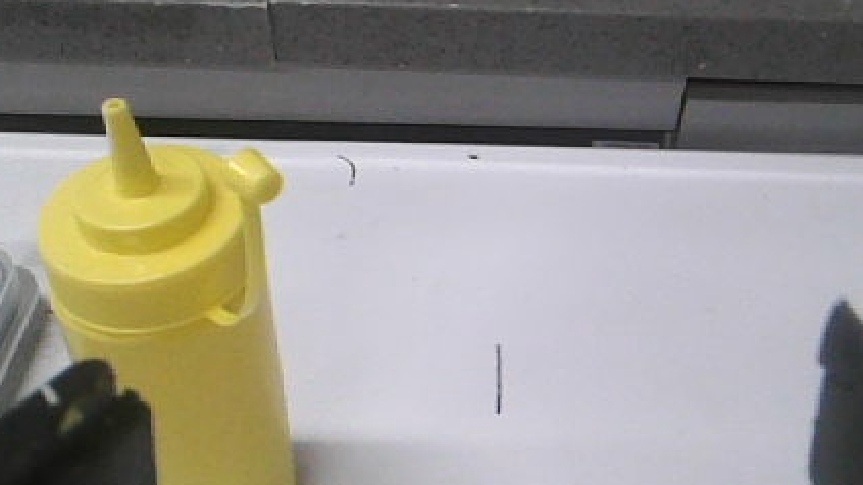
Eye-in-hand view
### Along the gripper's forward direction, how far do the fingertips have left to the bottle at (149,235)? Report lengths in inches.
5.9in

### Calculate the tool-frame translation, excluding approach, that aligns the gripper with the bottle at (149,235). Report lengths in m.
0.087m to the left and 0.047m down

